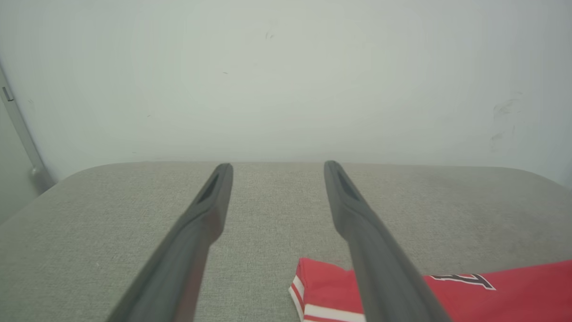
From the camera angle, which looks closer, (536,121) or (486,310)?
(486,310)

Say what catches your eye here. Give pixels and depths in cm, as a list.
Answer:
- garment [508, 296]: 24.0 cm

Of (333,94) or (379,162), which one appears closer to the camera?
(333,94)

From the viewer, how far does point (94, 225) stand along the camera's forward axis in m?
0.322

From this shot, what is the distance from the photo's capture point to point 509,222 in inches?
14.22

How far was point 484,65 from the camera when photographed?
24.43 inches

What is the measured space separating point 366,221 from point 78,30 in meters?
0.769

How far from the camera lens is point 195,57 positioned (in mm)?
572

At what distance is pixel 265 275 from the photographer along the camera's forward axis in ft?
0.870

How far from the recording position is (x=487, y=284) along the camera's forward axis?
10.10 inches

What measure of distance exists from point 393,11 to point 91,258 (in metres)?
0.745

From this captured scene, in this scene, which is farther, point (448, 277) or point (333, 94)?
point (333, 94)

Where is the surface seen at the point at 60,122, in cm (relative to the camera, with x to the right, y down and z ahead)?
(-63.9, -10.7, 64.0)

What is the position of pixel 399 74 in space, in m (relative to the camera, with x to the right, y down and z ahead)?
(0.310, -0.237, 0.620)

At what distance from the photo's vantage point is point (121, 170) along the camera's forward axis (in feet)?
1.563

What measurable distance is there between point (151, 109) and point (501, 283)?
0.774 m

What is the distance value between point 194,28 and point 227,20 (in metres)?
0.081

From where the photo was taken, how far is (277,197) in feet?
1.291
